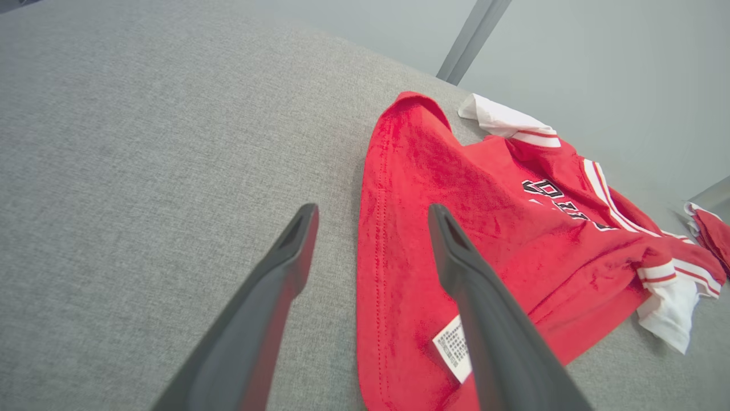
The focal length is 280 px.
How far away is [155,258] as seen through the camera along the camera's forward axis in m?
0.143

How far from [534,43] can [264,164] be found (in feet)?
2.447

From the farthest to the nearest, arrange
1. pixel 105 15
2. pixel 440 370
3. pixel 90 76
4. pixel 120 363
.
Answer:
pixel 105 15, pixel 90 76, pixel 440 370, pixel 120 363

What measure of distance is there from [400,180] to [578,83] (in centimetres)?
78.7

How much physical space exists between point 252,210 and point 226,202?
0.053 feet

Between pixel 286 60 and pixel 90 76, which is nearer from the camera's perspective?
pixel 90 76

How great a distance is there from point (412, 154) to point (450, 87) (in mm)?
236

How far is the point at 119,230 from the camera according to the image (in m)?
0.143

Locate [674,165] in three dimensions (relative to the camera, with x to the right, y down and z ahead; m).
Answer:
(1.025, -0.117, 0.872)

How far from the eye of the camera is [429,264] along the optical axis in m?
0.182

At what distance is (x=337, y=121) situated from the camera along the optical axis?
249 mm

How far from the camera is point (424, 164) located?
20.9cm

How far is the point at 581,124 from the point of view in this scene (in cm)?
79.8

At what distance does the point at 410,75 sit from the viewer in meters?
0.372

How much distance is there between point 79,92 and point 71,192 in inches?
3.44

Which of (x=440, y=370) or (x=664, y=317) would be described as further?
(x=664, y=317)

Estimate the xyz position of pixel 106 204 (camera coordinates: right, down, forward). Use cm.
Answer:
(-14.3, 0.2, 14.8)

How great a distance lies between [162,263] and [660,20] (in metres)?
0.981

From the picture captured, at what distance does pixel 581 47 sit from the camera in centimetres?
64.3

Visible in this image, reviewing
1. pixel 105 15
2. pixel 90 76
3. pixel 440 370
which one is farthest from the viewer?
pixel 105 15

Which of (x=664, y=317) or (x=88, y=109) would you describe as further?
(x=664, y=317)

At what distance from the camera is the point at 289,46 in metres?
0.305

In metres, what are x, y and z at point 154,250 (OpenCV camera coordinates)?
(-0.111, 0.026, 0.144)
